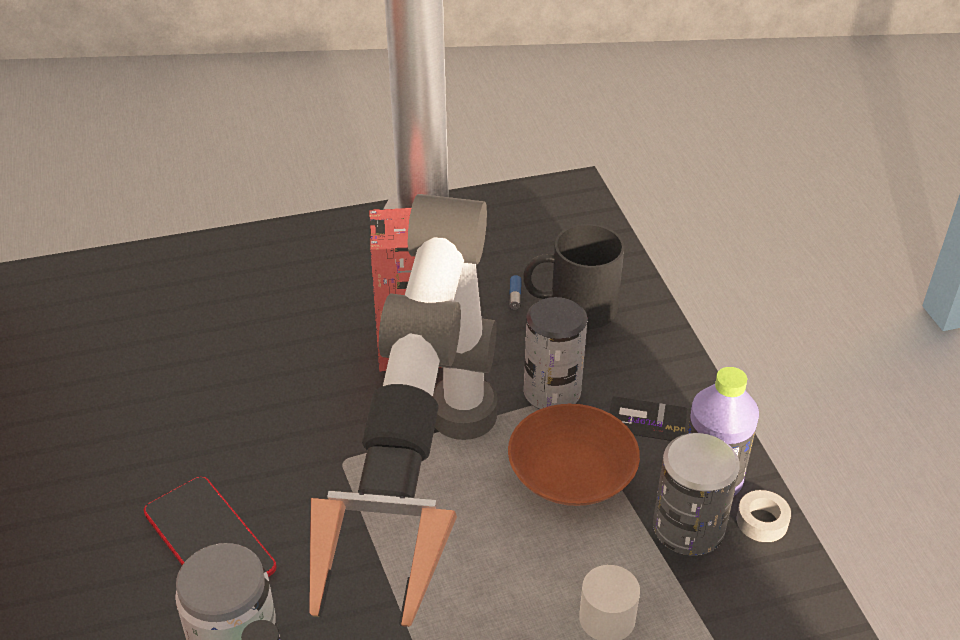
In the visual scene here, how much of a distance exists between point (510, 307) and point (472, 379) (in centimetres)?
22.0

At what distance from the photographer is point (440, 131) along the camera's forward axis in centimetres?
134.9

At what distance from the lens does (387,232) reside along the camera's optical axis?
1.324m

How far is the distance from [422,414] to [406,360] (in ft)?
0.176

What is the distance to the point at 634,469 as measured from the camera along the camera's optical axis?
50.22 inches

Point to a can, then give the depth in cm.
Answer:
(695, 493), 116.6 cm

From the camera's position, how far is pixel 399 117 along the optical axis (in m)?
1.332

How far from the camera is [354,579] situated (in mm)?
1212

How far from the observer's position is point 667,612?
1184 millimetres

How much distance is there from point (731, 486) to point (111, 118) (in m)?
2.549

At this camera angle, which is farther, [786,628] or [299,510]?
[299,510]

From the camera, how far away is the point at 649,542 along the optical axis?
49.07 inches

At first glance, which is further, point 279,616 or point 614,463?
point 614,463

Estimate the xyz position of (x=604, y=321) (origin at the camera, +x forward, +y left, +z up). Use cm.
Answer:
(148.3, -15.2, -0.2)

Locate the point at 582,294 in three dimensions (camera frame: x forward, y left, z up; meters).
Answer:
(1.446, -0.122, 0.030)

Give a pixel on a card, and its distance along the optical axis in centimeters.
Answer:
[650,418], 137.3 centimeters

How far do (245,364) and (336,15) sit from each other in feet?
7.387

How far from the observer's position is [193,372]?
1.425 meters
